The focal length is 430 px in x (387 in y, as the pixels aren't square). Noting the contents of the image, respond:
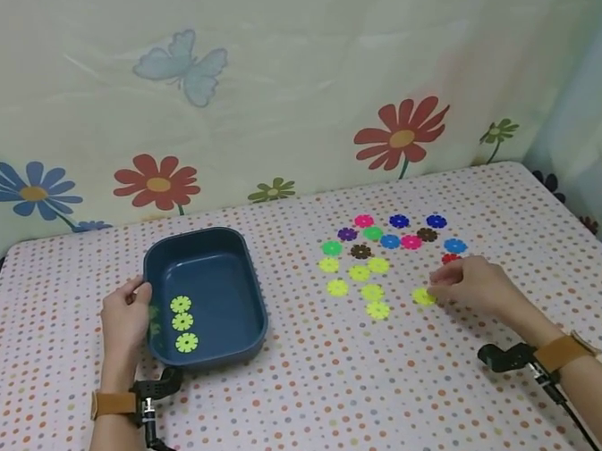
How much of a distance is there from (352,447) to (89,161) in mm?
592

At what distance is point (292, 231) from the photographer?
2.509ft

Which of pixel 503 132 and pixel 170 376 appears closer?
pixel 170 376

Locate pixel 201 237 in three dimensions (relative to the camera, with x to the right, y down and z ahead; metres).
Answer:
(-0.172, 0.022, 0.716)

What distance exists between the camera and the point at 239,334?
24.24 inches

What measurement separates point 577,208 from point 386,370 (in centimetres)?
52.3

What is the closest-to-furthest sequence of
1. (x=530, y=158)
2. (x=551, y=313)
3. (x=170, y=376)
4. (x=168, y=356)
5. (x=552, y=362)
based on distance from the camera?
(x=552, y=362) < (x=170, y=376) < (x=168, y=356) < (x=551, y=313) < (x=530, y=158)

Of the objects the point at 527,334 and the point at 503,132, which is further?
the point at 503,132

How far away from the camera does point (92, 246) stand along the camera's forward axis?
0.77m

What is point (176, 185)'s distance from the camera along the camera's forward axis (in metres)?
0.75

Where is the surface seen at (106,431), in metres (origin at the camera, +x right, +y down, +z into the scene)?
(-0.213, 0.251, 0.440)

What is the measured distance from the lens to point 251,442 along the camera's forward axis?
0.52 meters

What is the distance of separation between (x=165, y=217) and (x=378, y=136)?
427mm

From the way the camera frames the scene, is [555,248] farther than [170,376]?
Yes

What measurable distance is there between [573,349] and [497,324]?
0.15 meters

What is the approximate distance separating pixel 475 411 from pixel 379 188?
1.440 ft

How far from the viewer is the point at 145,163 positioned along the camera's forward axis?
683mm

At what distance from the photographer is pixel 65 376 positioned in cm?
58.5

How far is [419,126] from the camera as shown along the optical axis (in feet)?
2.43

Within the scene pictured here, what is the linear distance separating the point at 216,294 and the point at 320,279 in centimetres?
16.8

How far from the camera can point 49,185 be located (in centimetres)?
66.8

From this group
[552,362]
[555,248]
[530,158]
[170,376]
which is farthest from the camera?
[530,158]

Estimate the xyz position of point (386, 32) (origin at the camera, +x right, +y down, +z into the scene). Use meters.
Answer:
(0.112, -0.290, 0.595)
